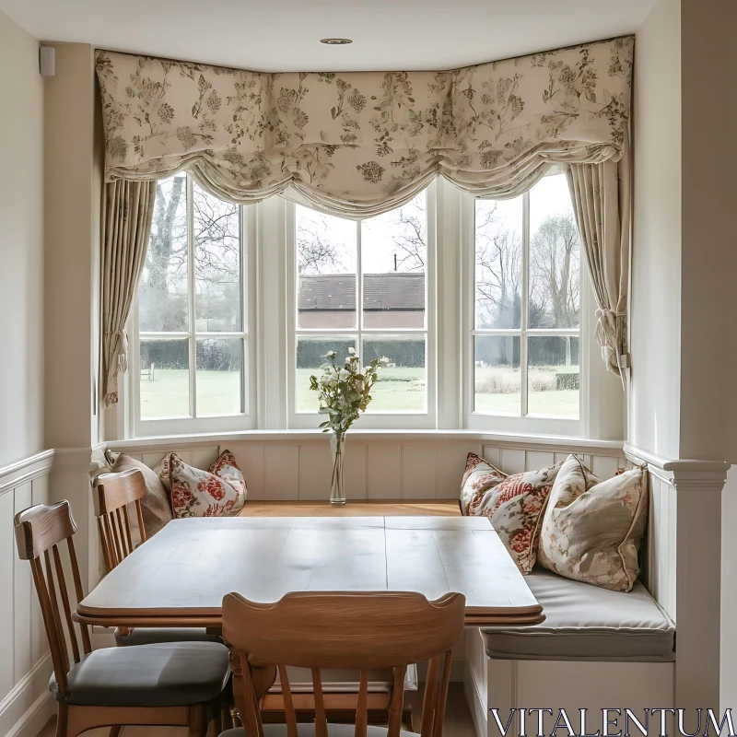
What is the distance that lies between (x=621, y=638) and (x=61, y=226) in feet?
8.98

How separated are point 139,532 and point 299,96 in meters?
2.13

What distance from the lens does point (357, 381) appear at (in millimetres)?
3588

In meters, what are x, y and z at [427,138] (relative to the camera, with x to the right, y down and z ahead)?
(0.28, -1.08, 3.69)

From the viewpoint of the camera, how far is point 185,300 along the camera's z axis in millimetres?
3838

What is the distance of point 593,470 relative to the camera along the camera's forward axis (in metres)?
3.52

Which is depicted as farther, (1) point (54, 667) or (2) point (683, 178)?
(2) point (683, 178)

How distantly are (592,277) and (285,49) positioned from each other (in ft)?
5.46

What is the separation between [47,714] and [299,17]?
2949 mm

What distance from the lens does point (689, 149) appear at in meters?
2.73

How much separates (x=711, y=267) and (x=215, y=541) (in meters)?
1.95

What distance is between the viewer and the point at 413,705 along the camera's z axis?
10.3 feet

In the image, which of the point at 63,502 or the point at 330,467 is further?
the point at 330,467

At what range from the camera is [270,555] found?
8.00 ft

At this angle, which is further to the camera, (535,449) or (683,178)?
(535,449)

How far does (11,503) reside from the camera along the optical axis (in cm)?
292

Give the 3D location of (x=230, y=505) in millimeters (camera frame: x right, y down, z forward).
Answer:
(-629, 625, 3574)

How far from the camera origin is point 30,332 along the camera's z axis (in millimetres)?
3164

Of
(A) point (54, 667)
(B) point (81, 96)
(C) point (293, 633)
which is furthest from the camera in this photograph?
(B) point (81, 96)

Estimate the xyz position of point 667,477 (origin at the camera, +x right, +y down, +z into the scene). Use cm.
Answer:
(107, 39, 281)

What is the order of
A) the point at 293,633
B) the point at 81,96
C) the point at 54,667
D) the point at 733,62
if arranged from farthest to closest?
the point at 81,96 → the point at 733,62 → the point at 54,667 → the point at 293,633

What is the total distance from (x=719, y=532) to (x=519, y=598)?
1113 millimetres

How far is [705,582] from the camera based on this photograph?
276 cm
